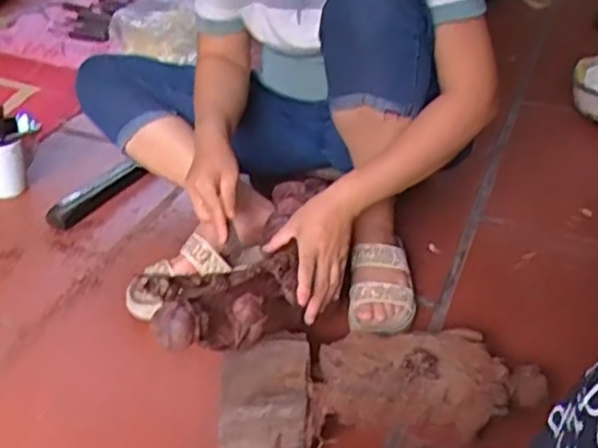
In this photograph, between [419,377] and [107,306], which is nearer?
[419,377]

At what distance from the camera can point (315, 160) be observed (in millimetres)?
1209

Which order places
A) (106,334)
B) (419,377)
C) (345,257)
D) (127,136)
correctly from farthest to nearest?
(127,136), (106,334), (345,257), (419,377)

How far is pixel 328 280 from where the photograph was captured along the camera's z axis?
36.78 inches

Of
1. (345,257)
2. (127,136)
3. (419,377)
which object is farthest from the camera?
(127,136)

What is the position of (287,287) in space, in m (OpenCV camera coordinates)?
(-0.014, 0.075, 0.872)

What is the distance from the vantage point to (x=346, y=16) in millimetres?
882

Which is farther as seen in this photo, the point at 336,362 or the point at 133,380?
the point at 133,380

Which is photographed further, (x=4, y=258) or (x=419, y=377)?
(x=4, y=258)

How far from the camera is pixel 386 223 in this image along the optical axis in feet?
3.471

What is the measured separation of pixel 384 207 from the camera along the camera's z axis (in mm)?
1029

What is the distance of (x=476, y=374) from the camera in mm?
844

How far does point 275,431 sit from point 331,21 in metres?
0.488

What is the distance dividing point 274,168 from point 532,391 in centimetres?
60.3

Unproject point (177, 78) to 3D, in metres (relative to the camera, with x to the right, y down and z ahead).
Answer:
(-0.190, -0.228, 1.161)

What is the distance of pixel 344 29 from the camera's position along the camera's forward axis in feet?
2.935

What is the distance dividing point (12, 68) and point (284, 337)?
116.7 centimetres

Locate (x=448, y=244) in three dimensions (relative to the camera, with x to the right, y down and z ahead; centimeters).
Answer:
(24.2, 3.4, 118.6)

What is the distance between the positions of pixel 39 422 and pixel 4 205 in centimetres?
48.6

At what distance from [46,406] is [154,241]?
1.170ft

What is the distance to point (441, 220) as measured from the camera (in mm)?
1184

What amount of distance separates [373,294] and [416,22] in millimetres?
368

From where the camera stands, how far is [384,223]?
1.057 metres
